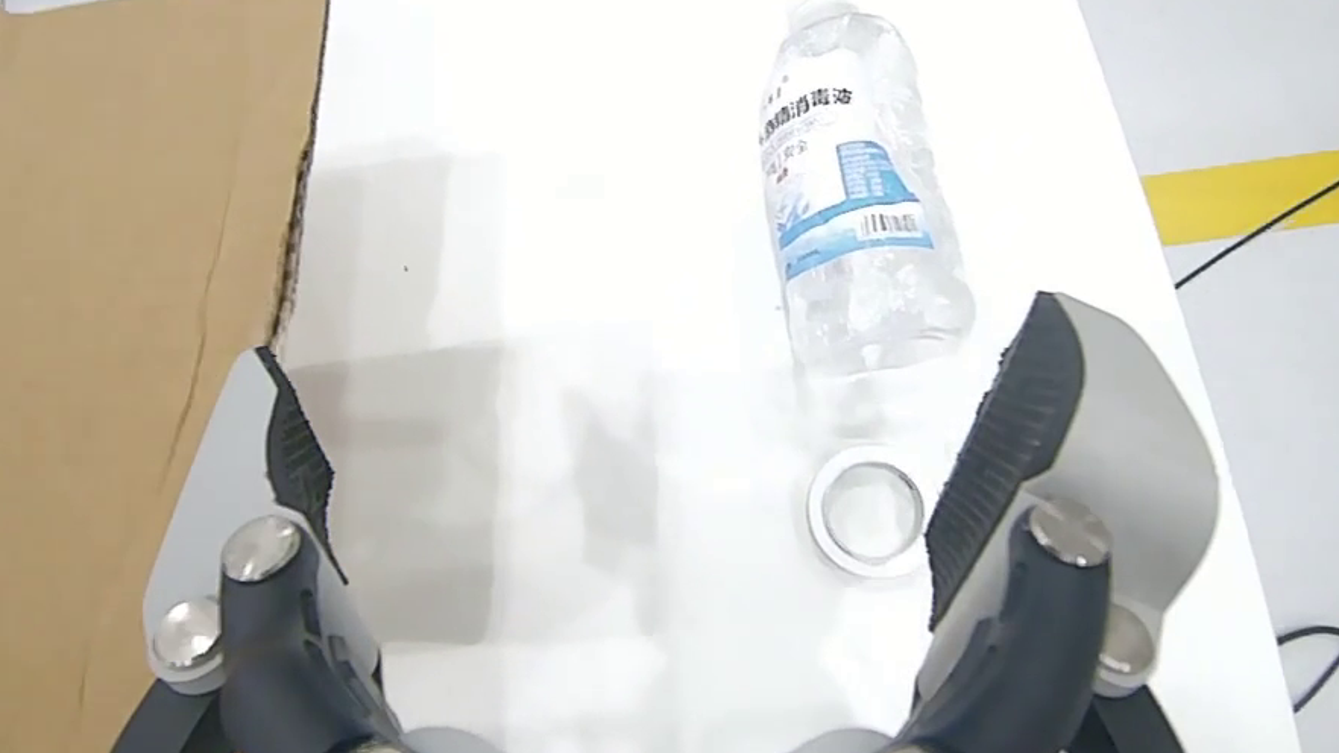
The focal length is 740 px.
Q1. To pick up the bottle, how wide is it across? Use millimeters.
A1. 66 mm.

Q2. What's the real length of the bottle, longest dimension? Use millimeters.
A2. 158 mm.

